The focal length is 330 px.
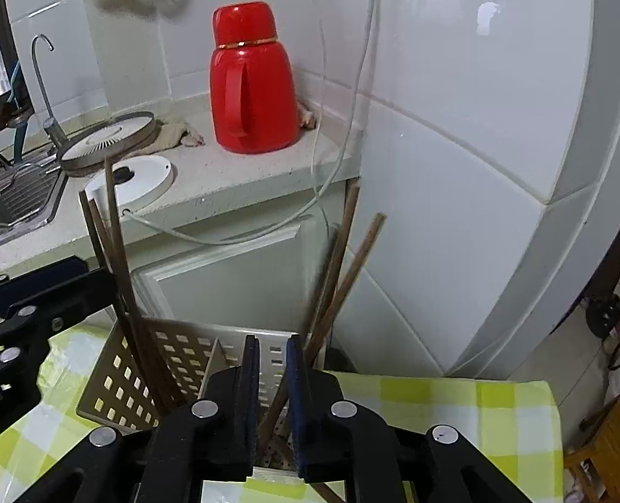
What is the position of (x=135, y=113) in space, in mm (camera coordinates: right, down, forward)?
(-373, -312, 596)

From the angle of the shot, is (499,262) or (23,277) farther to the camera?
(499,262)

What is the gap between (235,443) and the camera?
0.07 meters

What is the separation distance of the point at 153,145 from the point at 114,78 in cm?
28.4

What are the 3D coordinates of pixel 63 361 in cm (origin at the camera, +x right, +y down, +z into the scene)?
(-31.4, 14.1, 31.3)

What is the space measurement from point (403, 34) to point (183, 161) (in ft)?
1.23

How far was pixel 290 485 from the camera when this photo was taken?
0.788ft

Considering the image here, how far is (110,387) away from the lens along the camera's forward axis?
0.587ft

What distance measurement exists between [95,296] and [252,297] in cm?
50.1

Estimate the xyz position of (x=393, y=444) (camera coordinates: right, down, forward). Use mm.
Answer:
(21, 45, 66)

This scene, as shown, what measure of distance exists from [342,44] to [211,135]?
0.930 ft

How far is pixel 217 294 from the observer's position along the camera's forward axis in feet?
1.86

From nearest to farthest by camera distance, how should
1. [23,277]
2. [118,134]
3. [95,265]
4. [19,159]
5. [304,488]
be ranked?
[23,277] → [304,488] → [95,265] → [118,134] → [19,159]

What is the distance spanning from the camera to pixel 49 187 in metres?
0.46

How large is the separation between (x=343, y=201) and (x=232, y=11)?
35.7 centimetres

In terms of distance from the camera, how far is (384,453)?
0.06 metres

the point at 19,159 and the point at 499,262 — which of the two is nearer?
the point at 499,262

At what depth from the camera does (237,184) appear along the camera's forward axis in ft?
1.39

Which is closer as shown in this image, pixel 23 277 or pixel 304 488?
pixel 23 277

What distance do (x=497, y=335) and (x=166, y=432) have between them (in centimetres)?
51.6

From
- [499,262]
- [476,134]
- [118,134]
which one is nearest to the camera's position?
[476,134]

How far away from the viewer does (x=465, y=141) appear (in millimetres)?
296

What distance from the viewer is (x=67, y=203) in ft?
1.36
